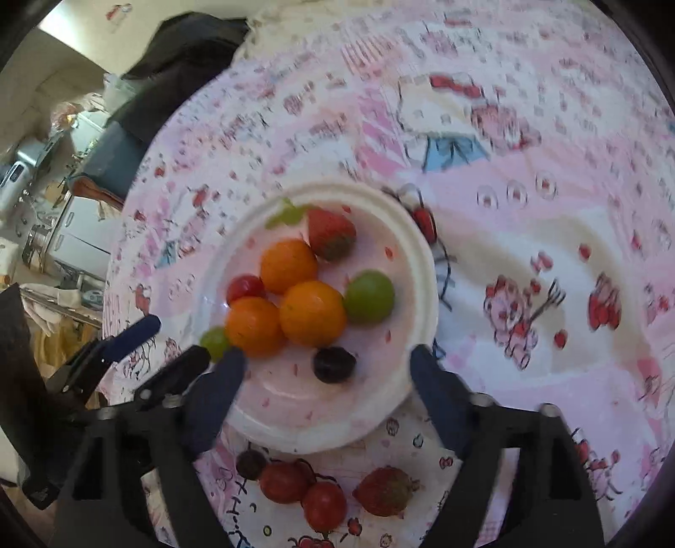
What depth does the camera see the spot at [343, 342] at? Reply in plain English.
The camera is 17.0 centimeters from the spot at [343, 342].

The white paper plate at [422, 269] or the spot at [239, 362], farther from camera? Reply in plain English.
The white paper plate at [422, 269].

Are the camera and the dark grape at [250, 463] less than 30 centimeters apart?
yep

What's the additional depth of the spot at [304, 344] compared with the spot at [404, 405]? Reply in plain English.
Estimated 2.7 centimeters.

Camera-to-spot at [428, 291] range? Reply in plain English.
Somewhere near 13.2 centimeters.

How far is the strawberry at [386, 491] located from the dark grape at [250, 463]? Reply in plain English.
Somewhere around 10.4 centimeters.

